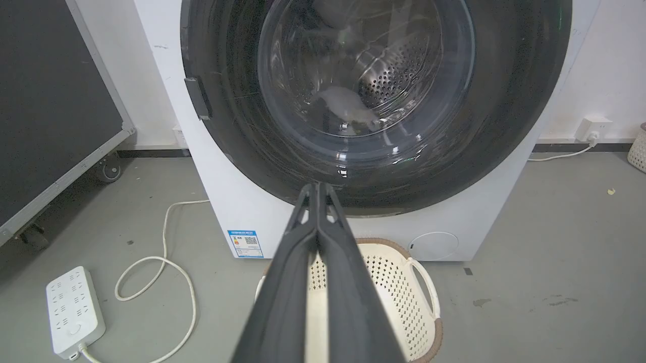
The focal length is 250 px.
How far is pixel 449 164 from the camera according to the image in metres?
0.379

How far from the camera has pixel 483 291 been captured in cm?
57.3

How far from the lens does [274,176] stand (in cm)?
42.9

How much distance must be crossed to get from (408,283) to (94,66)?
123.6 cm

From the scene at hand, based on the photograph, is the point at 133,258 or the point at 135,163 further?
the point at 135,163

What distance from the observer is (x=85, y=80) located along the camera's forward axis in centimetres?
82.0

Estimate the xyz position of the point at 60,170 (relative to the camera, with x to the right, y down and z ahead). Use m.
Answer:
(-0.846, -0.024, 0.751)

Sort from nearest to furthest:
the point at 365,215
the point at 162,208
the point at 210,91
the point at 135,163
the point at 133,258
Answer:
1. the point at 210,91
2. the point at 365,215
3. the point at 133,258
4. the point at 162,208
5. the point at 135,163

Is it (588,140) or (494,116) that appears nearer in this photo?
(494,116)

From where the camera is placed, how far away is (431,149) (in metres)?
0.389

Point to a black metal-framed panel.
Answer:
(50, 101)

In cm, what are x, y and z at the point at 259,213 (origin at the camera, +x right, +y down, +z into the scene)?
(-13.6, 8.0, 53.6)

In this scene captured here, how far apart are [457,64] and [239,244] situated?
58.2 centimetres

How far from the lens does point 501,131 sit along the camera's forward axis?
336 mm

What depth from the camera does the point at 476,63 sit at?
1.052 feet

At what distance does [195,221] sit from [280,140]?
56.1cm

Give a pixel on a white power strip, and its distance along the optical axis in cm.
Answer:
(73, 312), 54.8 cm

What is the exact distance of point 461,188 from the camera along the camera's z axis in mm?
403

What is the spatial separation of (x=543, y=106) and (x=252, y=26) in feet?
1.301
